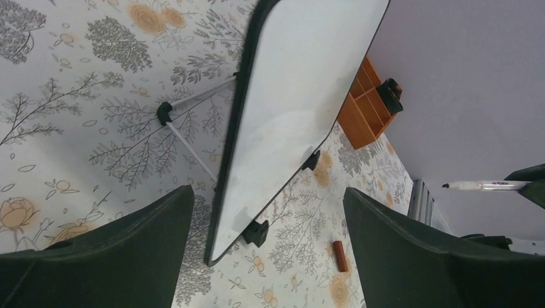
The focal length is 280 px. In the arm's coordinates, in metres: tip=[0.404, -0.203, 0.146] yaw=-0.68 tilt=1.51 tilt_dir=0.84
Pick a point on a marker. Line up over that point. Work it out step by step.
Marker: at (477, 185)
Going straight down, the gripper lands at: (160, 249)
Offset right in the picture: about 0.186 m
Offset up in the picture: about 0.048 m
Picture right, in the arm's axes = (cos(yaw), sin(yaw)) = (cos(-0.68), sin(-0.68)) = (0.778, -0.629)
Picture up, in the arm's axes = (-sin(yaw), cos(yaw)) = (0.629, 0.778)
Move = offset right * picture right + offset up * picture up = 0.186 * (0.778, -0.629) + 0.048 * (0.629, 0.778) = (0.175, -0.080) m
Target = tip + move = (0.404, -0.203) + (0.175, -0.080) = (0.579, -0.283) m
Length of the move = sqrt(0.175^2 + (-0.080)^2) = 0.192 m
Lined up already (within 0.02 m)? 0.192 >= 0.02, so no
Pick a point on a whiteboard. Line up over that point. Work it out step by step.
Whiteboard: at (307, 47)
Going straight down, the gripper lands at: (160, 249)
Offset right in the picture: about 0.000 m
Offset up in the picture: about 0.091 m
Picture right, in the arm's axes = (cos(yaw), sin(yaw)) = (cos(-0.68), sin(-0.68)) = (0.778, -0.629)
Picture up, in the arm's axes = (-sin(yaw), cos(yaw)) = (0.629, 0.778)
Move = offset right * picture right + offset up * picture up = 0.000 * (0.778, -0.629) + 0.091 * (0.629, 0.778) = (0.057, 0.071) m
Target = tip + move = (0.404, -0.203) + (0.057, 0.071) = (0.461, -0.132) m
Length of the move = sqrt(0.057^2 + 0.071^2) = 0.091 m
Lined up already (within 0.02 m)? 0.091 >= 0.02, so no
